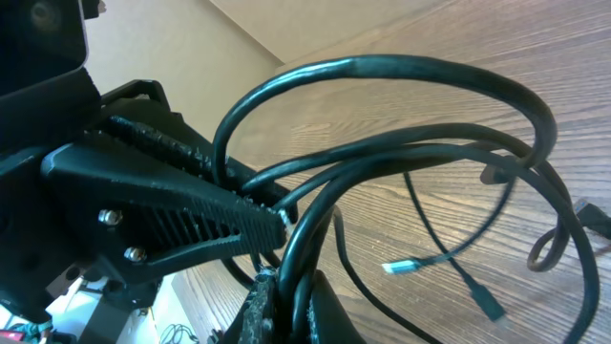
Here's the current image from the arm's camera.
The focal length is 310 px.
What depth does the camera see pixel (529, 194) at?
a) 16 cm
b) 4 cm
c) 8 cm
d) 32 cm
d) 32 cm
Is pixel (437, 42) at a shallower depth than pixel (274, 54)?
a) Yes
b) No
a) Yes
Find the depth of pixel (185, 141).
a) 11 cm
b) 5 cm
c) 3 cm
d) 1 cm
a) 11 cm
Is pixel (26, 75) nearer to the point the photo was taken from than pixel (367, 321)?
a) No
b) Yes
b) Yes
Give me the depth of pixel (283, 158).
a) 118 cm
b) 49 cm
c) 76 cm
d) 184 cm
c) 76 cm
